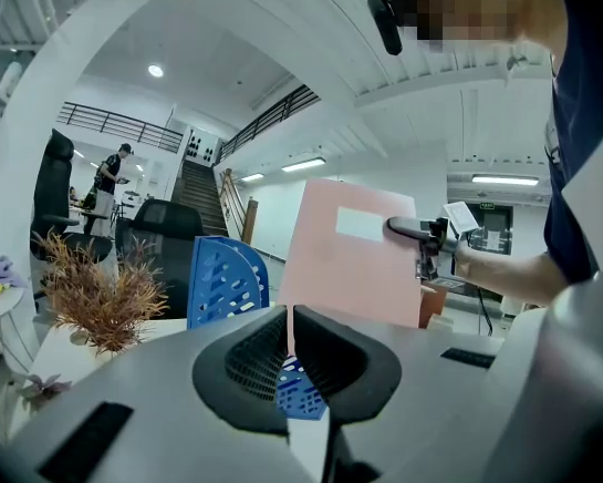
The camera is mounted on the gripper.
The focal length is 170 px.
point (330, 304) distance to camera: 9.7in.
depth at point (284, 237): 159.1in.
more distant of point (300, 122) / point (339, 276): Point (300, 122).
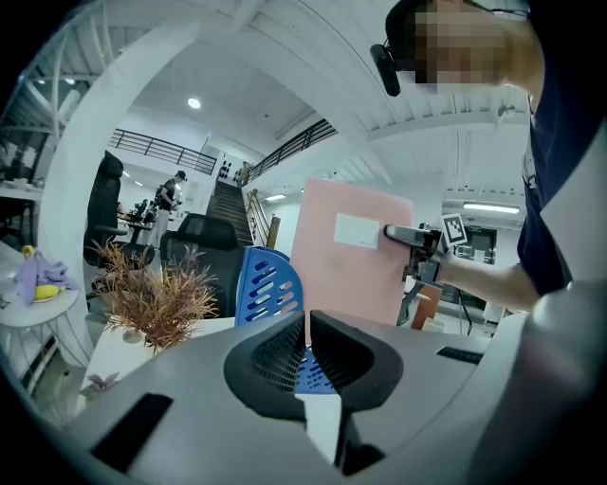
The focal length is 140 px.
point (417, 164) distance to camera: 76.5in.
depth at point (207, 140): 209.5in.
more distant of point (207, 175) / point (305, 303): Point (207, 175).
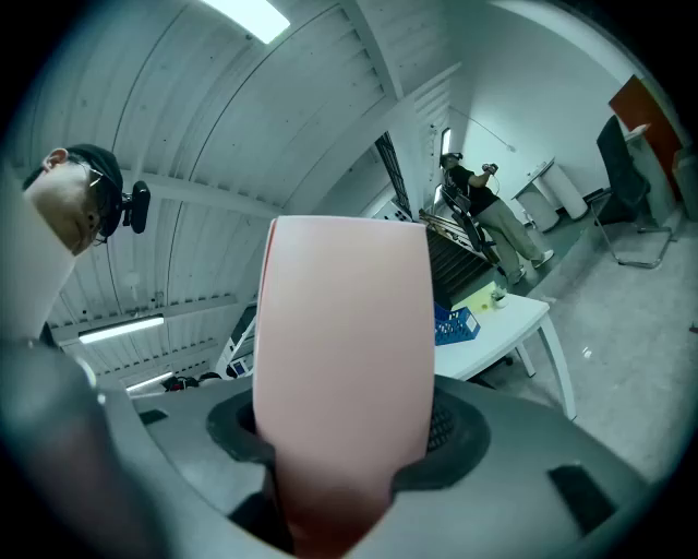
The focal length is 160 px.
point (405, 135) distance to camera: 79.2in.
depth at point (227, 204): 49.9in.
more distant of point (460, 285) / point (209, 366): Point (209, 366).
